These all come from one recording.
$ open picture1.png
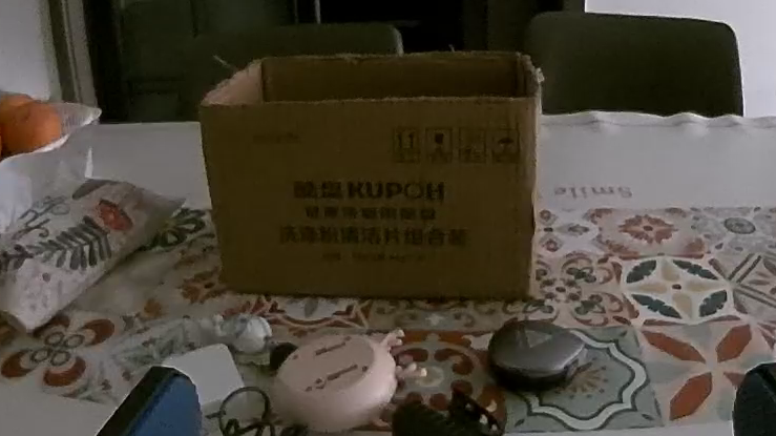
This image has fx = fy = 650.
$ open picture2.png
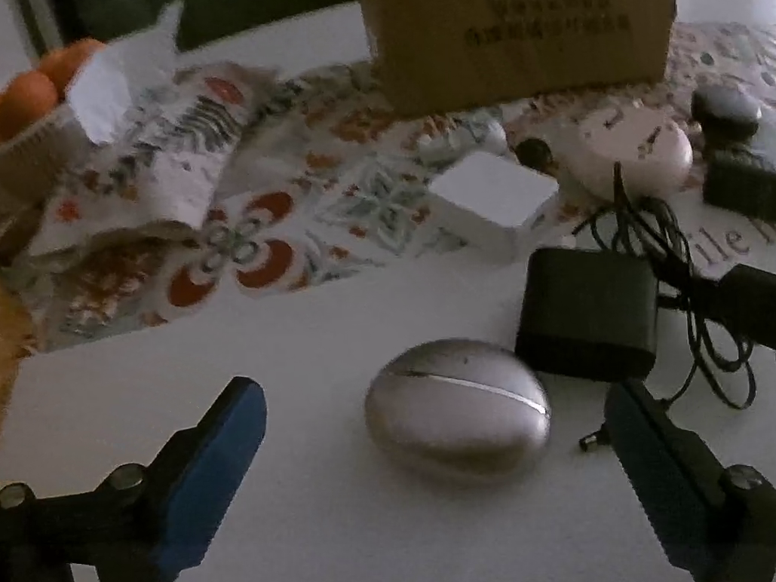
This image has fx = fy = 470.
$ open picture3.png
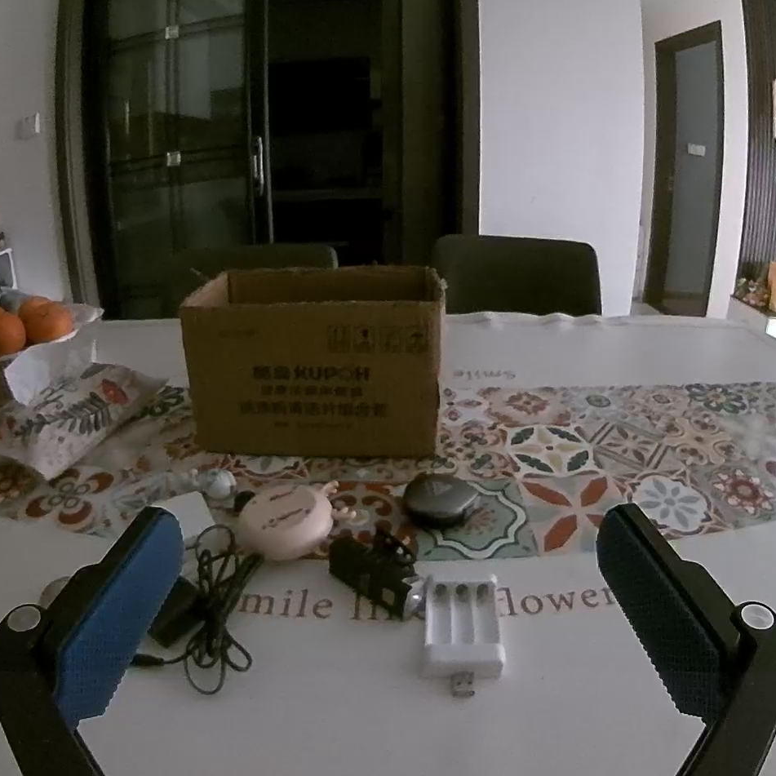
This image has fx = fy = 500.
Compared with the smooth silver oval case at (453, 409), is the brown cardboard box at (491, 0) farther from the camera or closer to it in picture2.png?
Farther
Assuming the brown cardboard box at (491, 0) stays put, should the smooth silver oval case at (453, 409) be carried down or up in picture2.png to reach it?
Up
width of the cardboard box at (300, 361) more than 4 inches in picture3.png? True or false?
True
